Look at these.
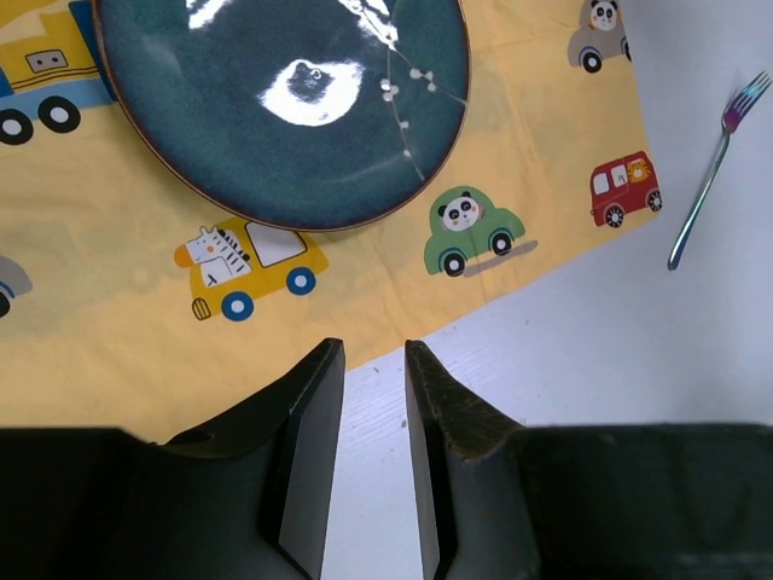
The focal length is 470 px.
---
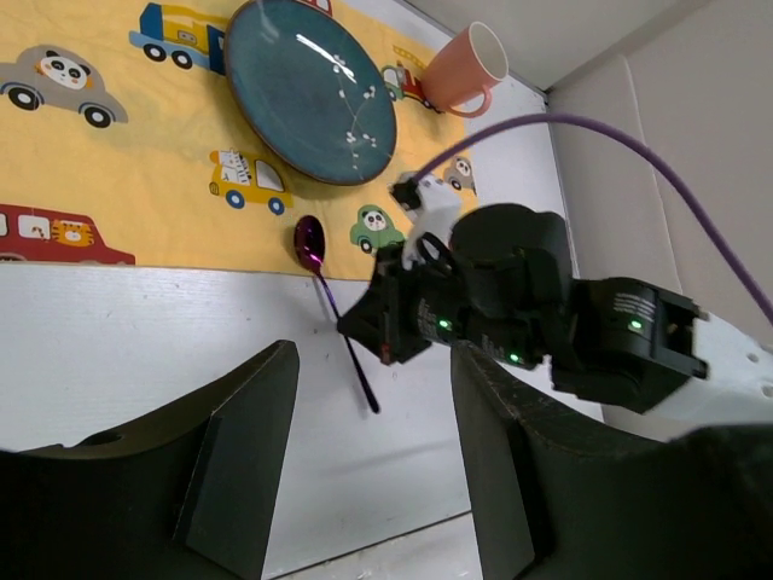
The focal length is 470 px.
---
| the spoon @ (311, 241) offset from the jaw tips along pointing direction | 254 mm. |
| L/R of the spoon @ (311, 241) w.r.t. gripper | Left. |
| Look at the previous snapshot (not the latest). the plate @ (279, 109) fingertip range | 195 mm. |
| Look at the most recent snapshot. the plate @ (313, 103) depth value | 519 mm. |
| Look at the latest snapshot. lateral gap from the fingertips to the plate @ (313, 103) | Left by 77 mm. |
